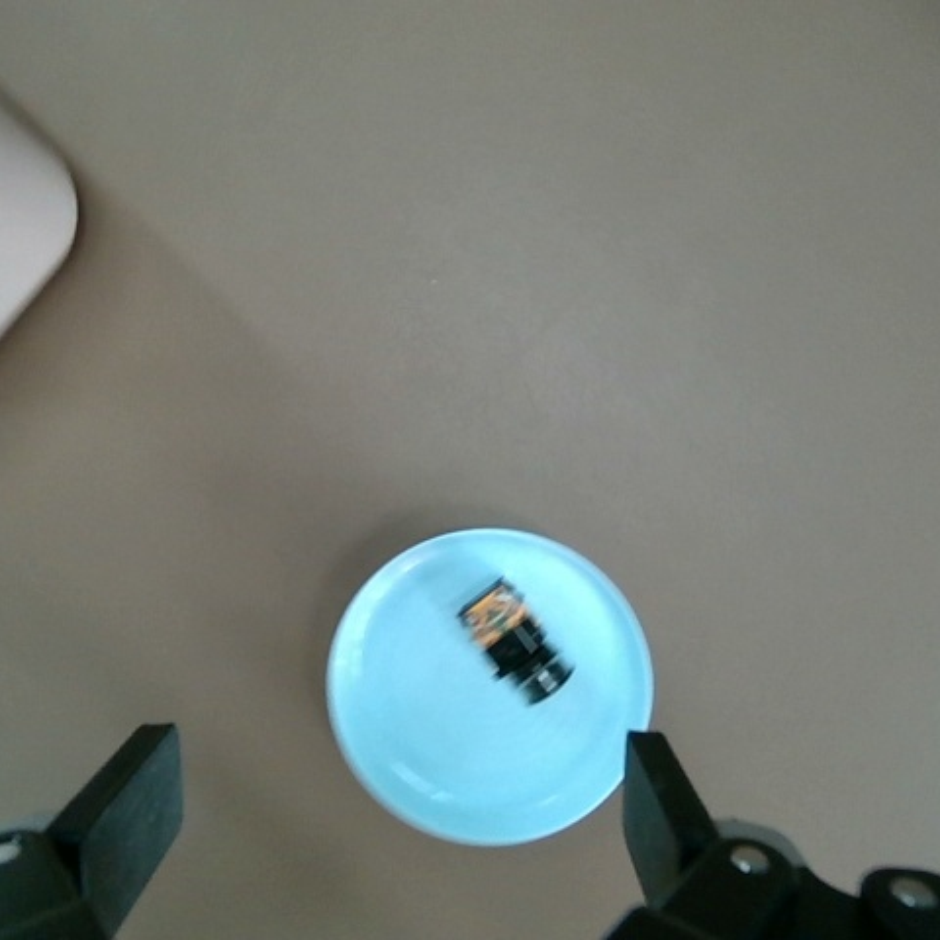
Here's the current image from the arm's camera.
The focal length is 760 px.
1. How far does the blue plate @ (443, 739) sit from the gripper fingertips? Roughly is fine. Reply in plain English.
The gap is 31 cm.
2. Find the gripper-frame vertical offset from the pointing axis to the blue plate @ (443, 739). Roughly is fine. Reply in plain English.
You'd move 13 cm down.
